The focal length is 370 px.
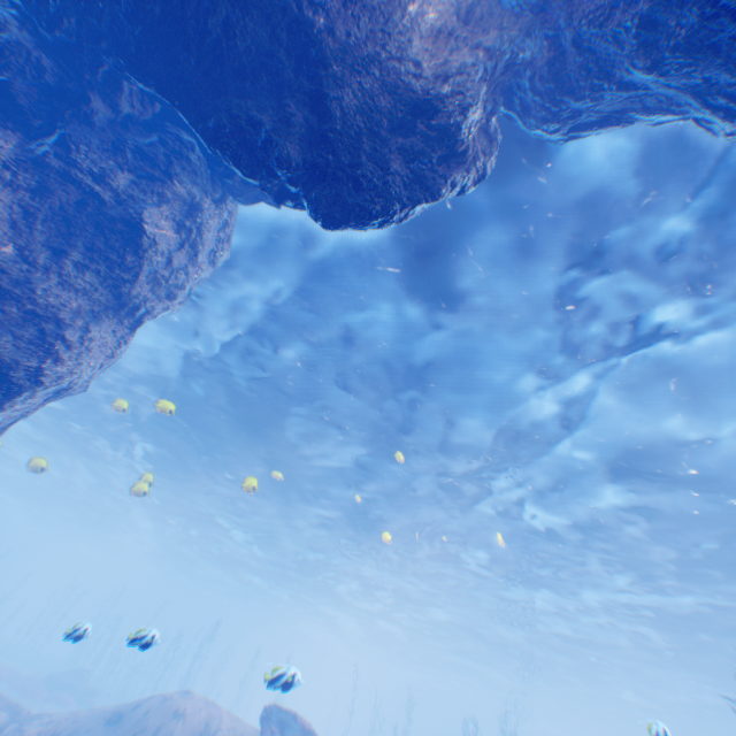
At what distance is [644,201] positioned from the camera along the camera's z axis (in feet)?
24.0

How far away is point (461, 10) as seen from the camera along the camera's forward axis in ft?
15.1

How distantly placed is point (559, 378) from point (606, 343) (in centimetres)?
167

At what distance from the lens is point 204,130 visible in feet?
18.5

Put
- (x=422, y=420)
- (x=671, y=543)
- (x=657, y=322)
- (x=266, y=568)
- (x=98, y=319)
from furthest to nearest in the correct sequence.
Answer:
(x=266, y=568), (x=671, y=543), (x=422, y=420), (x=657, y=322), (x=98, y=319)

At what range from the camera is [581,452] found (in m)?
12.8

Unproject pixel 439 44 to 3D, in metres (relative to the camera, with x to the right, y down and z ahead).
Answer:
(0.91, -4.10, 4.66)

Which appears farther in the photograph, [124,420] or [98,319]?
[124,420]

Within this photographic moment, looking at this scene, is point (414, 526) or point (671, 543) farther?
point (414, 526)

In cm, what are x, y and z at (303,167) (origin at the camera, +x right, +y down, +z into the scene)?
(-96, -297, 545)

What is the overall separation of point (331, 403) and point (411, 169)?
10586 mm

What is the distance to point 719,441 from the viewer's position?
429 inches

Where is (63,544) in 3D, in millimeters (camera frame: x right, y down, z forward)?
(-54708, 31749, 66188)

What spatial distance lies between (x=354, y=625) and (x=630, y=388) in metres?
47.4

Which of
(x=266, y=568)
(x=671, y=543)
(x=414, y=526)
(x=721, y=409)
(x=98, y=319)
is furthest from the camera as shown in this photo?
(x=266, y=568)

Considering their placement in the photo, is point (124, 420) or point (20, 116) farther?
point (124, 420)

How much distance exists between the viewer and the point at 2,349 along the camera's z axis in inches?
248

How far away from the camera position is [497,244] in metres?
8.66

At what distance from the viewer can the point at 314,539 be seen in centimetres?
2705

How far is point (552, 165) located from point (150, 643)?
11320 millimetres

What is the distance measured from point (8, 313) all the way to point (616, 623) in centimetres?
3169

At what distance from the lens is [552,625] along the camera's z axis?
25891 mm

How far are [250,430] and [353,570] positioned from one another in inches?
719
